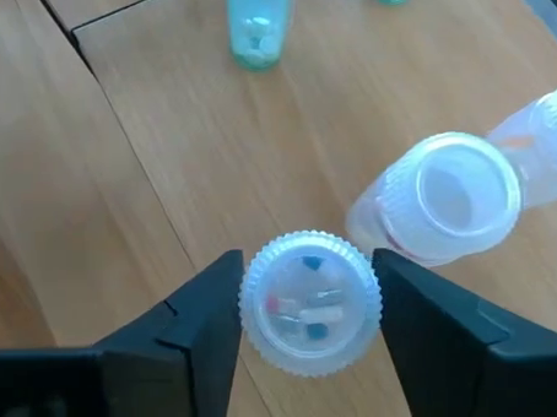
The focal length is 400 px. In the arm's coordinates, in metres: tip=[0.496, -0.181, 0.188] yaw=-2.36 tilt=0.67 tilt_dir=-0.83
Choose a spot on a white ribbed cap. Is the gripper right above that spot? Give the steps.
White ribbed cap: at (308, 303)
Spot straight below the gripper: (315, 264)
Offset right in the picture ~ -0.004 m
Offset up in the picture ~ -0.011 m
Picture right, in the arm's axes = (cos(yaw), sin(yaw)) = (cos(-2.36), sin(-2.36)) = (-0.710, -0.704)
Picture up, in the arm's axes = (-sin(yaw), cos(yaw)) = (0.704, -0.710)
Move = offset right * picture right + offset up * picture up = -0.004 * (-0.710, -0.704) + (-0.011) * (0.704, -0.710) = (-0.005, 0.011) m
Target = tip + move = (0.496, -0.181) + (-0.005, 0.011) = (0.491, -0.170) m
Distance to move = sqrt((-0.005)**2 + 0.011**2) = 0.012 m
Lined up (within 0.02 m)? 0.012 < 0.02, so yes
